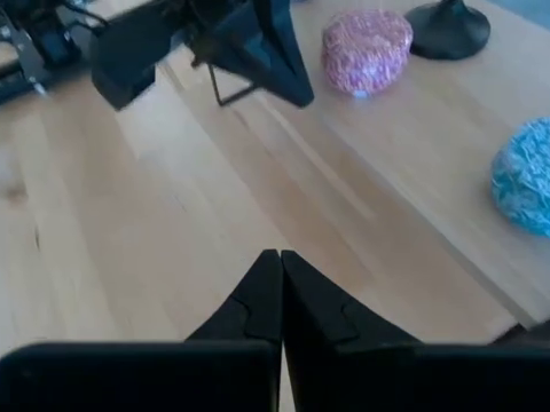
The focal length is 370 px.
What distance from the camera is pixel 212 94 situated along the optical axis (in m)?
0.518

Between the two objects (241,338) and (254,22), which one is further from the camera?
(254,22)

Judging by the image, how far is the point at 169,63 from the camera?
1.853 feet

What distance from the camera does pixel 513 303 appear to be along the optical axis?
201 mm

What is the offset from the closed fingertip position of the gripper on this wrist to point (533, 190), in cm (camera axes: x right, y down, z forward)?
(12.5, -2.5, 8.3)

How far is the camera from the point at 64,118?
519 millimetres

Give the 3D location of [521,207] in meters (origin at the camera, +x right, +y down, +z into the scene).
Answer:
(0.128, 0.001, 0.203)

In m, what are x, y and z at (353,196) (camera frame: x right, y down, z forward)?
(0.084, -0.011, 0.412)

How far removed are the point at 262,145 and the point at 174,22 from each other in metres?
0.265

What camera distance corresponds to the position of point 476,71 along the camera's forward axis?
0.291 m

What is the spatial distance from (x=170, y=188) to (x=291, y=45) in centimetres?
25.6

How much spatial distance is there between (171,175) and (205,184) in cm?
4.7

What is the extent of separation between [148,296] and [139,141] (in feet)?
0.715

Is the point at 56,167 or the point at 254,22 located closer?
the point at 254,22

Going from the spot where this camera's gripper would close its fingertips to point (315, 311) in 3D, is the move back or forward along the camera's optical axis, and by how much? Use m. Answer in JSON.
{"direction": "back", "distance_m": 0.039}

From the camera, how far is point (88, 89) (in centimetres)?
54.8

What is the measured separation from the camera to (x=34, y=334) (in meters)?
0.351

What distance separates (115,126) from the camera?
0.499m

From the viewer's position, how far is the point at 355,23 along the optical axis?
271 mm

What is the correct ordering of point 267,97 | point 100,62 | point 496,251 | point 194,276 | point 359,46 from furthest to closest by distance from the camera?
1. point 267,97
2. point 194,276
3. point 359,46
4. point 496,251
5. point 100,62

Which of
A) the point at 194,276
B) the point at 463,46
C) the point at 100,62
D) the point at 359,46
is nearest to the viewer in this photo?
the point at 100,62

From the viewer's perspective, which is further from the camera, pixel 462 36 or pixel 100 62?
pixel 462 36

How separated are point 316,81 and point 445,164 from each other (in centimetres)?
11.6

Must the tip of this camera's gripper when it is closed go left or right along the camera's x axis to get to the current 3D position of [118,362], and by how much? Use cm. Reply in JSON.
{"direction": "left", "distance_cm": 1.7}

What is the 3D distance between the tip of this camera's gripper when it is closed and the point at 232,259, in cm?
27.8

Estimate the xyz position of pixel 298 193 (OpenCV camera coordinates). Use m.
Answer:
(0.025, -0.013, 0.418)

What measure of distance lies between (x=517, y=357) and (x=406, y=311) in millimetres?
329
